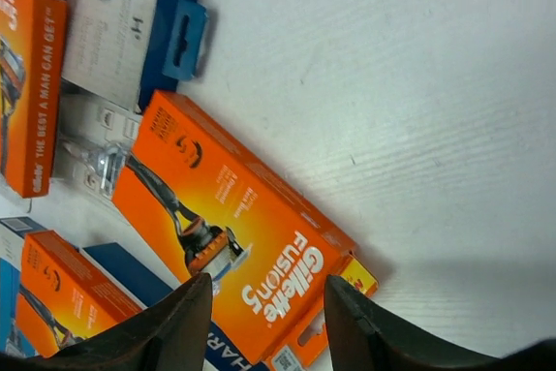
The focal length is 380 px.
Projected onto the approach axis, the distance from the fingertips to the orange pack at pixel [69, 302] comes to 0.066 m.
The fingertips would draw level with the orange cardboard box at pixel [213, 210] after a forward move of 0.087 m.
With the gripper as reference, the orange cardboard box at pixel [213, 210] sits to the left.
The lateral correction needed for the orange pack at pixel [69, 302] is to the left.
